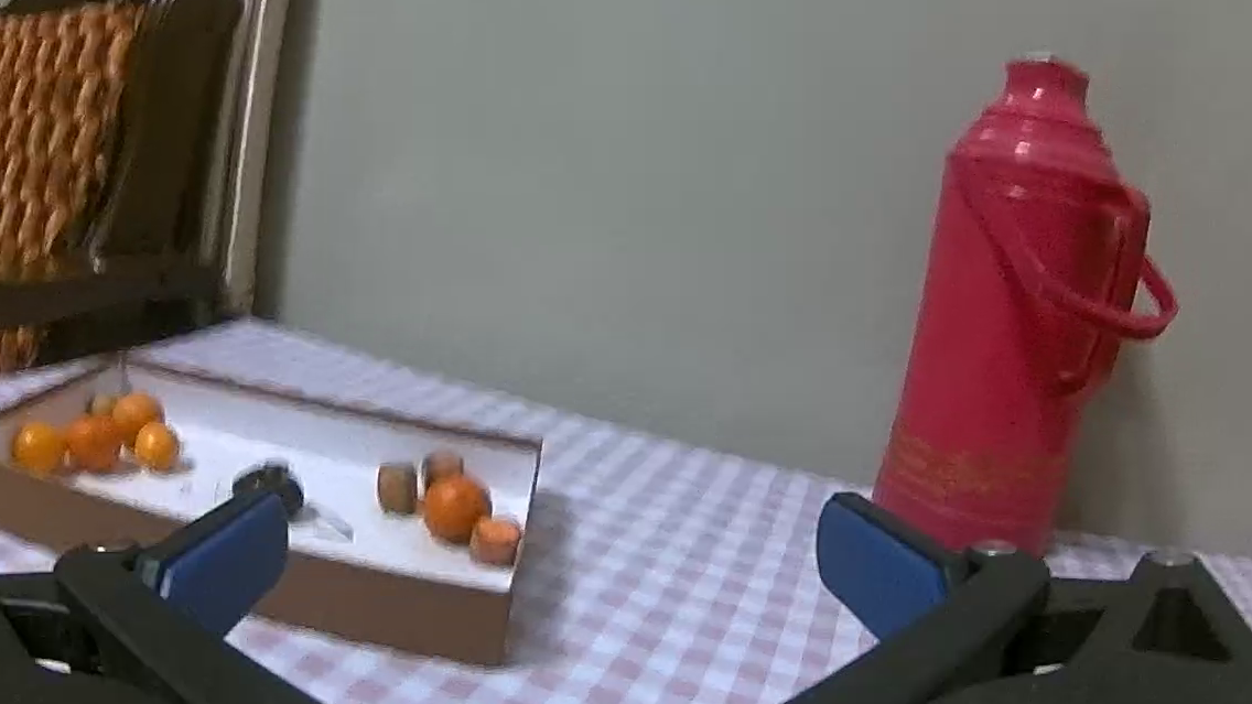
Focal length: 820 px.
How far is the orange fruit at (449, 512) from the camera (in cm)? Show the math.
Physical size ≈ 4.1 cm
Edges: (433, 535), (473, 480)
Apparent size = √((473 − 433)² + (535 − 480)²) = 68 px
Distance = focal length × physical size / apparent size = 820 × 4.1 / 68 = 49.4 cm
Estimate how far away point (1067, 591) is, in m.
0.081
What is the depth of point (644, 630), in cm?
41.1
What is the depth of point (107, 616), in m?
0.070
